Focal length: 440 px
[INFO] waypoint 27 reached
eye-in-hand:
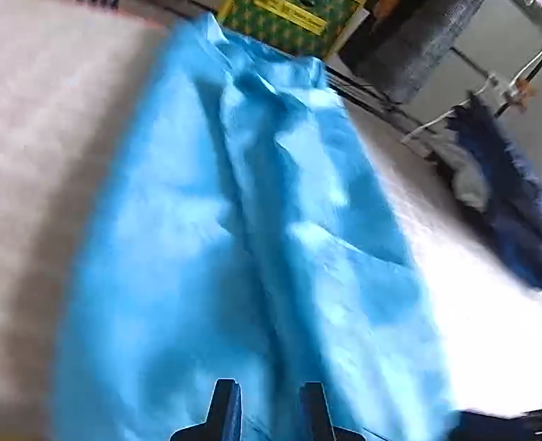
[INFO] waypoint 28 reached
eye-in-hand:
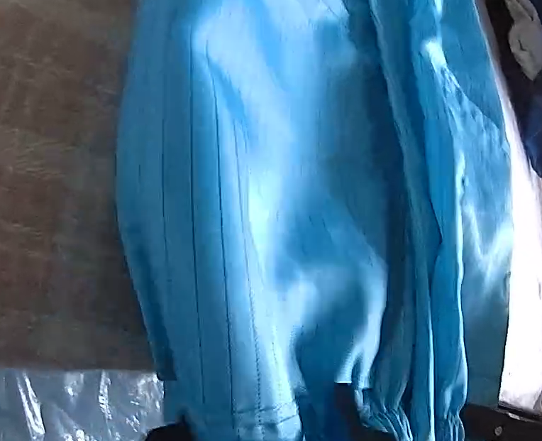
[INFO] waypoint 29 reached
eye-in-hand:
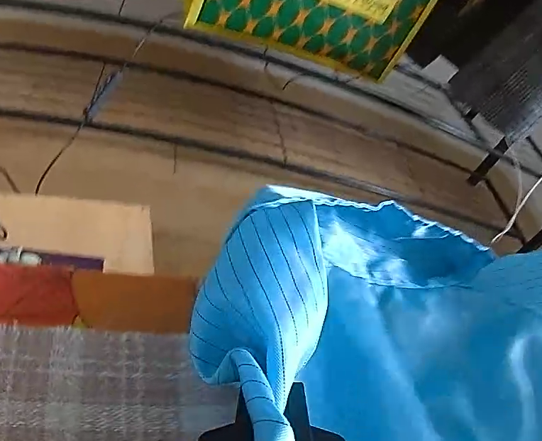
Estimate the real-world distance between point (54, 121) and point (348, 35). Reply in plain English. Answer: That's roughly 463 mm.
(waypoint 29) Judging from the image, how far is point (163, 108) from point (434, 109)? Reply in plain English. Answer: Approximately 522 mm.
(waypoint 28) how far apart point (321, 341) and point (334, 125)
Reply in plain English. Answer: 79 mm or so.
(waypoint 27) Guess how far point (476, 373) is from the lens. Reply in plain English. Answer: The depth is 385 mm.
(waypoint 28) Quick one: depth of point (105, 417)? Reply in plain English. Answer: That's 370 mm.
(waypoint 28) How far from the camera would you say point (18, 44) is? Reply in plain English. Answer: Around 93 mm.
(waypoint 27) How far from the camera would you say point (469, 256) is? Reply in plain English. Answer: Approximately 591 mm.
